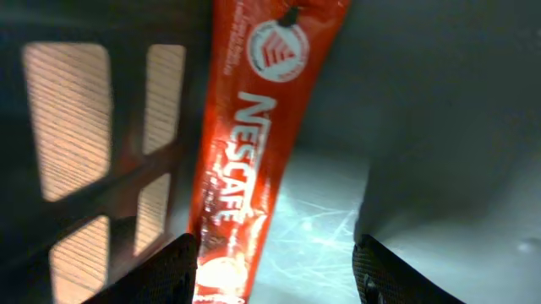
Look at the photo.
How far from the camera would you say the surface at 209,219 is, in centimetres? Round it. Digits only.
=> 9
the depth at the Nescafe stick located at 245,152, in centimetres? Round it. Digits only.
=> 9
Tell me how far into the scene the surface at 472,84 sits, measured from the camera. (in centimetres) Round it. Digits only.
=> 8
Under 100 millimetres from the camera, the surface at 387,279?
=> Yes.
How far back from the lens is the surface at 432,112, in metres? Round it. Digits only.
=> 0.08
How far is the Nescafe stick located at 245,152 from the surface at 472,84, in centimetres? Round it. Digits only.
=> 7
